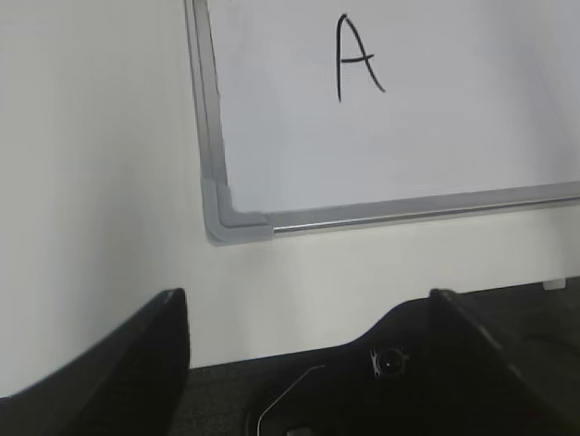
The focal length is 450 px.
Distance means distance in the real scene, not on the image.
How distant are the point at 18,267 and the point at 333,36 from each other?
29.6cm

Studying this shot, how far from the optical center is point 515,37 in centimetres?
40.2

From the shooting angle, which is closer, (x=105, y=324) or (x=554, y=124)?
(x=105, y=324)

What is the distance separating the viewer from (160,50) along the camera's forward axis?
0.360 meters

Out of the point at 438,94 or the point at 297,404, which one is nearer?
the point at 438,94

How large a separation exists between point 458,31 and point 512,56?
0.052 meters

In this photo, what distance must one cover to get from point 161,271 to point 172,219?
0.124ft

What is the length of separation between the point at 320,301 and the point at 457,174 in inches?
5.92

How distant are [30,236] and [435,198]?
29.6cm

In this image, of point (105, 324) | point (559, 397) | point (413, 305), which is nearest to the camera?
point (559, 397)

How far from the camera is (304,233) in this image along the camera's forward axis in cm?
34.2

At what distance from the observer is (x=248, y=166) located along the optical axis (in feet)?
1.130

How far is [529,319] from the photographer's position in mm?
415

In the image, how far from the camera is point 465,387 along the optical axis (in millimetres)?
96

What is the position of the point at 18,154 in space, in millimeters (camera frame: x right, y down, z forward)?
(-195, -46, 328)

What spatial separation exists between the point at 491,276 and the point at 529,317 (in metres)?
0.095

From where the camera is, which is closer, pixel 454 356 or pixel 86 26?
pixel 454 356

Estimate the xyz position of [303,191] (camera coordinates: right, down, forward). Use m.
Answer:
(0.011, -0.020, 0.345)

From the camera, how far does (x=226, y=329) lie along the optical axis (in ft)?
1.051

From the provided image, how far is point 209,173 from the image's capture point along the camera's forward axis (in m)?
0.340

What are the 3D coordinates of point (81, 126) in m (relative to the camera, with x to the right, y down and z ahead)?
(-0.155, -0.068, 0.339)

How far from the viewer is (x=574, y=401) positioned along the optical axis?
0.071 m

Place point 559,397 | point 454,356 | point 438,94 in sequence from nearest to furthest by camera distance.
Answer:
point 559,397
point 454,356
point 438,94
